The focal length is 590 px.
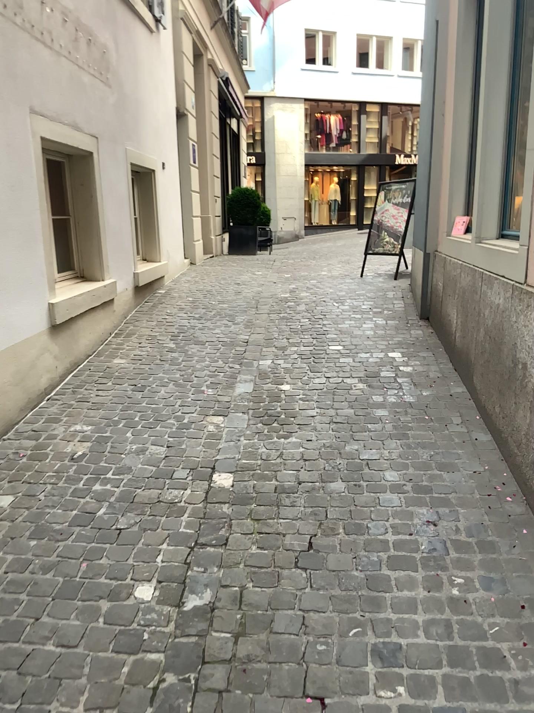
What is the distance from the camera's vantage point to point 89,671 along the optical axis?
180 centimetres

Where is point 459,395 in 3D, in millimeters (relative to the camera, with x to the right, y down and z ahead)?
(1179, 286, 3613)

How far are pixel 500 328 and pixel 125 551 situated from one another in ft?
6.61

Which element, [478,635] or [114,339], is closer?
[478,635]

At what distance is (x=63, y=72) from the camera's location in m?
4.34

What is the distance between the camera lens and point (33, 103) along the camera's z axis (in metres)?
3.68

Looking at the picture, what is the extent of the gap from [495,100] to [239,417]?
2.45 meters

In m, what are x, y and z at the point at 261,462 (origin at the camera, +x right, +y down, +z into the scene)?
(-0.02, 0.57, 2.98)

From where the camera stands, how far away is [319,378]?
13.2 feet

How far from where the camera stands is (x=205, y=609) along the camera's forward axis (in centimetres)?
203

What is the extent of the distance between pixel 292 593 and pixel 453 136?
3.73 metres

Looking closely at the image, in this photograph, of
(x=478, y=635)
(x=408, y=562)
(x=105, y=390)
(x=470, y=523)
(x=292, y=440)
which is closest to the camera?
(x=478, y=635)

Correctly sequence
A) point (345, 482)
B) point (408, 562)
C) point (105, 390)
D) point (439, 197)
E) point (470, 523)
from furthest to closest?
point (439, 197), point (105, 390), point (345, 482), point (470, 523), point (408, 562)

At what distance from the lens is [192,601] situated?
207 centimetres

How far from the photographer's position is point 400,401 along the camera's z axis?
142 inches

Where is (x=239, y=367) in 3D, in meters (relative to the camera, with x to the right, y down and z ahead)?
(-0.19, 0.14, 4.30)

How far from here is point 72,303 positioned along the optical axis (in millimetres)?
4246

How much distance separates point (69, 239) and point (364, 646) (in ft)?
12.7

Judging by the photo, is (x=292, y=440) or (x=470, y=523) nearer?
(x=470, y=523)

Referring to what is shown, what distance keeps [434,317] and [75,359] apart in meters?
2.89

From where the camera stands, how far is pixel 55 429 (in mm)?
3357

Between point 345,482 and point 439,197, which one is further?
point 439,197

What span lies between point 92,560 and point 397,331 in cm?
335
